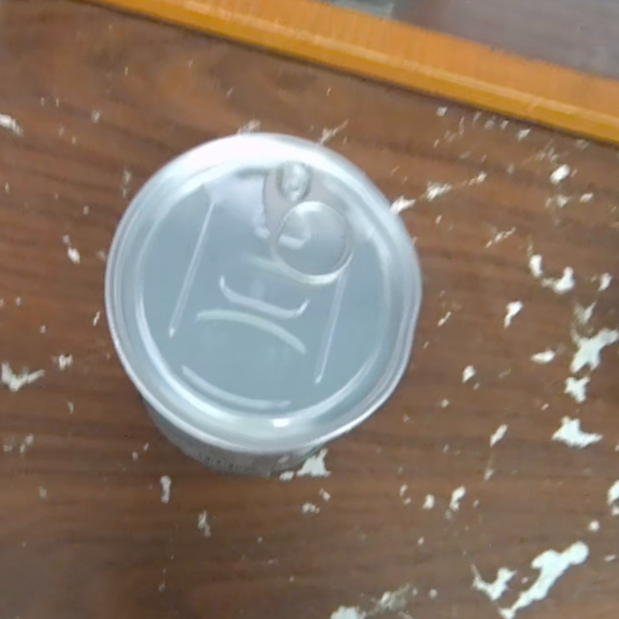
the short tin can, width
about 7.5 cm

